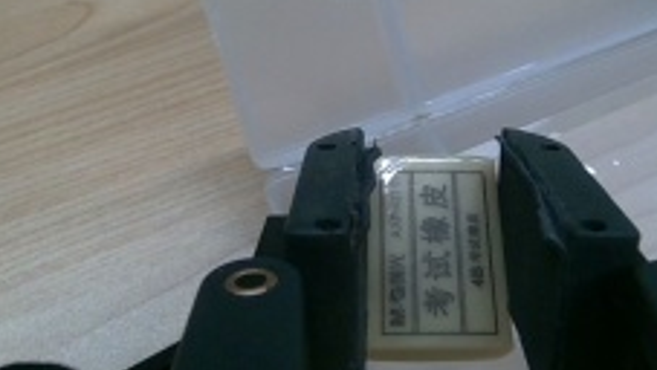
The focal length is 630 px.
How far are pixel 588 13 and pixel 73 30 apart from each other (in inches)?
5.94

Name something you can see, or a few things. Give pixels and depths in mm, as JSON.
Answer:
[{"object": "cream rectangular labelled eraser", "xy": [438, 261], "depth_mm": 97}]

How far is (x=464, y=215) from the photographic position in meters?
0.104

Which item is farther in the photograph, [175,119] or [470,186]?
[175,119]

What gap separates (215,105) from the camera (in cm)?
17.8

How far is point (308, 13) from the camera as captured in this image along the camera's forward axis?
0.457 feet

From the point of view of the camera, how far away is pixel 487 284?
95 millimetres

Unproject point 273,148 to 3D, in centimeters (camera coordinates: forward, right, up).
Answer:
(14.2, -1.2, 0.8)

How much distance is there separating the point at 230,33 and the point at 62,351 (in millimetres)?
78

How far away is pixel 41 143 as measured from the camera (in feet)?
0.554

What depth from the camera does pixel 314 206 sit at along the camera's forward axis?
83 millimetres

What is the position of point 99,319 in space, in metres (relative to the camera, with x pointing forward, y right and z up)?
(0.145, -0.050, -0.030)

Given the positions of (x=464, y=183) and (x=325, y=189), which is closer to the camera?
(x=325, y=189)

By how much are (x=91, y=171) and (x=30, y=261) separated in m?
0.026

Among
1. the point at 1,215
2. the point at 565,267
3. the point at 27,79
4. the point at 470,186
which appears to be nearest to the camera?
the point at 565,267

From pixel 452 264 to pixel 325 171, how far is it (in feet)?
0.081

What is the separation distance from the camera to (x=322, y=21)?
5.56 inches

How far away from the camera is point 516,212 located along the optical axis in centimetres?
9.1
